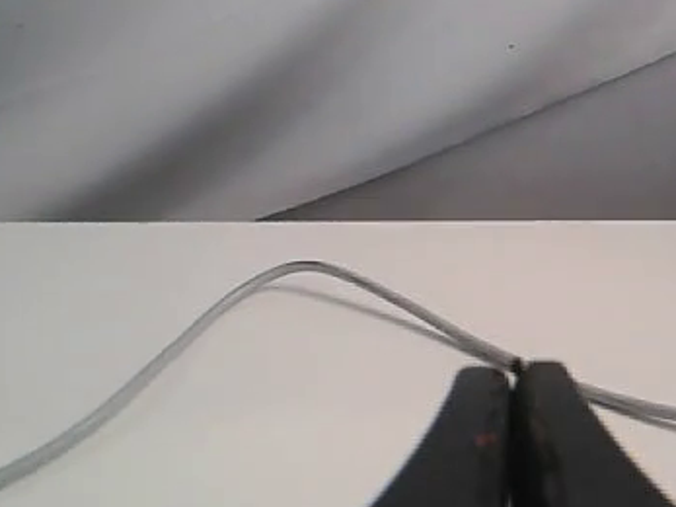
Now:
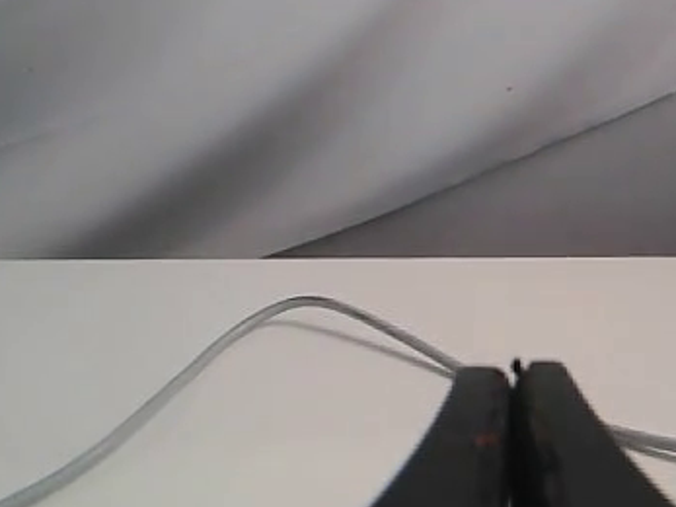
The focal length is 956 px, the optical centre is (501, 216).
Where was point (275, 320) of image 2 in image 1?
[272, 286]
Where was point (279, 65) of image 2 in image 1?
[275, 22]
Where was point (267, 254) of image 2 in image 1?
[263, 216]
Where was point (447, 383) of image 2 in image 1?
[447, 350]
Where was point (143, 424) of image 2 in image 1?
[137, 392]
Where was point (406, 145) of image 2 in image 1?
[405, 104]
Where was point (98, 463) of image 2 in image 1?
[92, 432]
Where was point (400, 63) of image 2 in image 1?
[399, 20]
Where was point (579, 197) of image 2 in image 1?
[582, 158]
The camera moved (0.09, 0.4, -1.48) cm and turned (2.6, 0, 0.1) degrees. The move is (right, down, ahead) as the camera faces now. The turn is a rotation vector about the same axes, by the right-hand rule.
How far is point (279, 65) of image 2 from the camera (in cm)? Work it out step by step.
In image 1: (275, 22)
Lens distortion: small
With the camera's turn undone = (275, 22) rotated by (-2.6, 0, -0.1) degrees = (277, 67)
Disparity in x = 277 - 279 = -2 px, too small to triangulate
Depth ≈ 88.5 cm
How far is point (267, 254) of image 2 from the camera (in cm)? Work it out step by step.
In image 1: (263, 216)
Lens distortion: small
With the camera's turn undone = (263, 216) rotated by (-2.6, 0, -0.1) degrees = (263, 260)
Disparity in y = 260 - 254 = 6 px, too small to triangulate
Depth ≈ 95.5 cm
